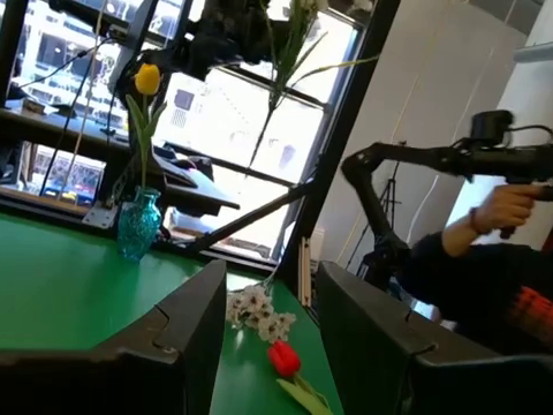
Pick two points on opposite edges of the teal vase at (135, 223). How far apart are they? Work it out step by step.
True span ≈ 8.1 cm
Edges: (118, 220), (160, 228)
Apparent span = sqrt((160 - 118)^2 + (228 - 220)^2) = 43 px
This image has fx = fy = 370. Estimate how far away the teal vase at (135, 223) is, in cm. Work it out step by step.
Depth = focal length * true span / apparent span = 370 * 8.1 / 43 = 69.7 cm
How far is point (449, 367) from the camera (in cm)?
5.0
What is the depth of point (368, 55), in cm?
78.5
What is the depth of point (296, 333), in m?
0.640
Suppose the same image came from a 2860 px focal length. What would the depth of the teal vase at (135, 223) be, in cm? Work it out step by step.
Depth = focal length * true span / apparent span = 2860 * 8.1 / 43 = 538.7 cm
